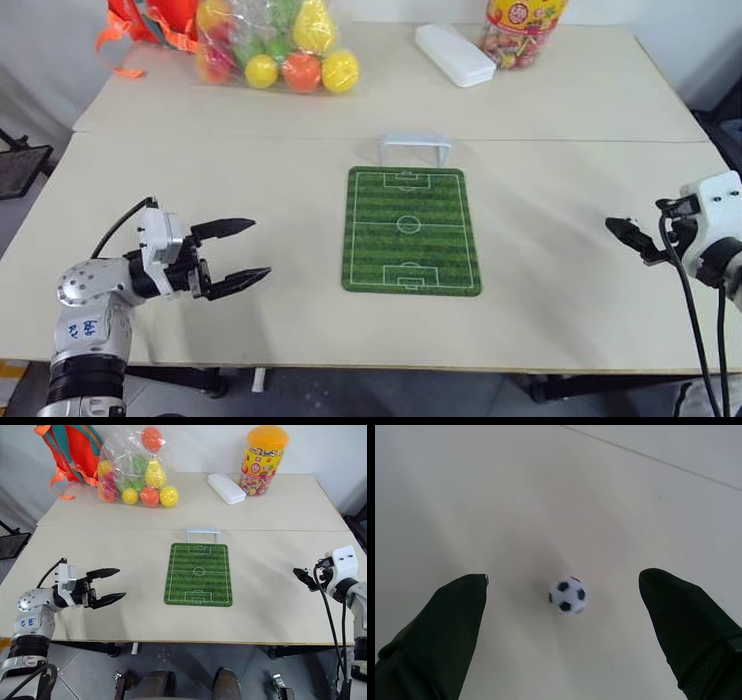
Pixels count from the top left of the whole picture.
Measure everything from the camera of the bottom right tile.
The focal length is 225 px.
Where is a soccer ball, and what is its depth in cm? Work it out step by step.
Location: (568, 595)
Endpoints: (556, 582), (581, 611)
Apparent size = √((581 - 556)² + (611 - 582)²) = 38 px
Actual size ≈ 2.1 cm
Depth = focal length × actual size / apparent size = 225 × 2.1 / 38 = 12.4 cm
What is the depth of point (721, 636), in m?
0.058
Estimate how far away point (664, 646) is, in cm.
8.0
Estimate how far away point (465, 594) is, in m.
0.078
